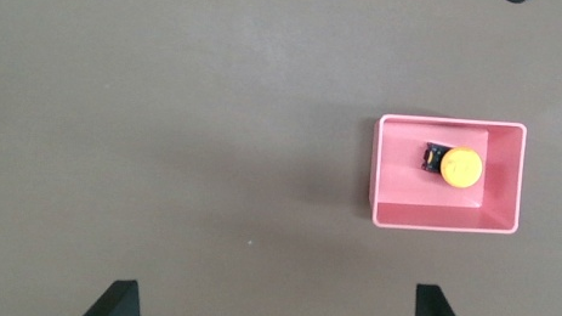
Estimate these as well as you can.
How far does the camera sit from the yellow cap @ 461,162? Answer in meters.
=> About 0.438 m.
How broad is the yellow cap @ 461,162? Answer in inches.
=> About 1.5 in.
